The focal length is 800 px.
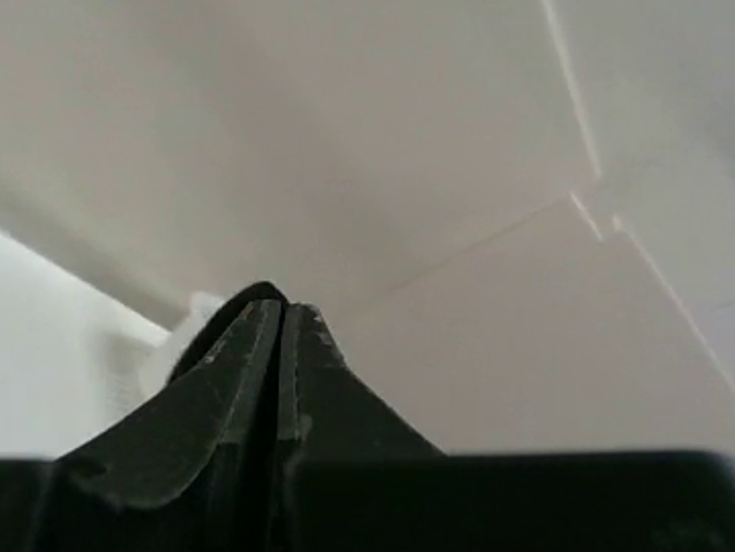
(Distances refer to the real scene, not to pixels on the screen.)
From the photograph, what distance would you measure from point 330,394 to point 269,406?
0.01m

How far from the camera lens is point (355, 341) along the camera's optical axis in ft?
3.52

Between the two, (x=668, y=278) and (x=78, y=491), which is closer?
(x=78, y=491)

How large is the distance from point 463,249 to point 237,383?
0.97 meters

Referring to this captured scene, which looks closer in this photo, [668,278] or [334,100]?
[334,100]

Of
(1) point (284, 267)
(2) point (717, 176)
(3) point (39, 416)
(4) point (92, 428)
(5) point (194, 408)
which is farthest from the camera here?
(2) point (717, 176)

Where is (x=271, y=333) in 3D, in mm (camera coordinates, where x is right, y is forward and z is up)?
(-15, 124, -9)

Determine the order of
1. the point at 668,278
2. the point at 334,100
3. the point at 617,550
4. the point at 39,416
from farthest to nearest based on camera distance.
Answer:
the point at 668,278 → the point at 334,100 → the point at 39,416 → the point at 617,550

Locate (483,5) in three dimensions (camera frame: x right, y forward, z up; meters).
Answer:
(0.106, 0.725, 0.249)

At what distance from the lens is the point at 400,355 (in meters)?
1.04

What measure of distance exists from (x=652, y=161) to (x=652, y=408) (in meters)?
0.35

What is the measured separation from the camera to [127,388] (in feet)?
2.56

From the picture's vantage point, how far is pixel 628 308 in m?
0.95

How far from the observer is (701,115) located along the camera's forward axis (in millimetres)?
1033

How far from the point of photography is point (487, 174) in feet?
3.10

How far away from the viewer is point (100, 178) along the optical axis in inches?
28.50

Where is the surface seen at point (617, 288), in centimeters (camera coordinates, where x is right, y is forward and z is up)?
(29.5, 96.9, -1.3)

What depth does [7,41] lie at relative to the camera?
57.2cm

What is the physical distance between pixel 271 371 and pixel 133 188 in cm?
68.0

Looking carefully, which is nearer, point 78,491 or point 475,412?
point 78,491

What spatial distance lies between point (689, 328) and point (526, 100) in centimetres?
31.6

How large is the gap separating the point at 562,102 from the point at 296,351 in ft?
2.73

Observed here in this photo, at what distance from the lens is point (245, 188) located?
80.8cm
